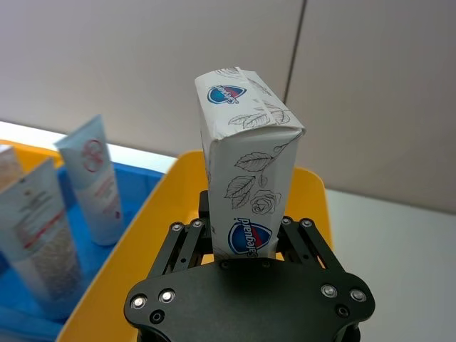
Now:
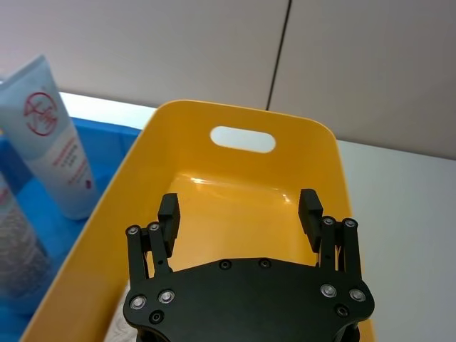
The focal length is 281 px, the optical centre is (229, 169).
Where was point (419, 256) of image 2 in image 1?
[408, 298]
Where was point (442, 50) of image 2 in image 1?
[414, 116]
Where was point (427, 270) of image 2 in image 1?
[416, 311]
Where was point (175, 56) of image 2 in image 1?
[196, 116]
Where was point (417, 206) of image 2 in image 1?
[408, 251]
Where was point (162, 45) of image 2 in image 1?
[186, 107]
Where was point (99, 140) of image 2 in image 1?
[129, 180]
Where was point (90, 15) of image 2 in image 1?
[132, 84]
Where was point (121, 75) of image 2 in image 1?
[151, 130]
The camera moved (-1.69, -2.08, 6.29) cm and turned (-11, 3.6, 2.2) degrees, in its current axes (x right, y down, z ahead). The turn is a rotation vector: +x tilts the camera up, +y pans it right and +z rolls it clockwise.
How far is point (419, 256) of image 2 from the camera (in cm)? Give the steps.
Same point in image 1: (408, 298)
Lens distortion: small
Without the rotation = (408, 298) rotated by (11, -3.6, -2.2) degrees = (377, 228)
Disparity in x = 377 - 419 = -42 px
Pixels from centre = 377 - 229 = 148 px
Depth = (focal length × move right - pixels from centre × move ahead) / disparity = (281 × (-1.69) - 148 × 6.29) / (-42) = (-474.89 - 930.92) / (-42) = -1405.81 / (-42) = 33.5 cm
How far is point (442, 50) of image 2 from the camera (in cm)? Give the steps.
Same point in image 1: (414, 116)
Lens distortion: small
Without the rotation = (414, 116) rotated by (11, -3.6, -2.2) degrees = (396, 54)
Disparity in x = 396 - 442 = -46 px
Pixels from centre = 396 - 229 = 167 px
Depth = (focal length × move right - pixels from centre × move ahead) / disparity = (281 × (-1.69) - 167 × 6.29) / (-46) = (-474.89 - 1050.43) / (-46) = -1525.32 / (-46) = 33.2 cm
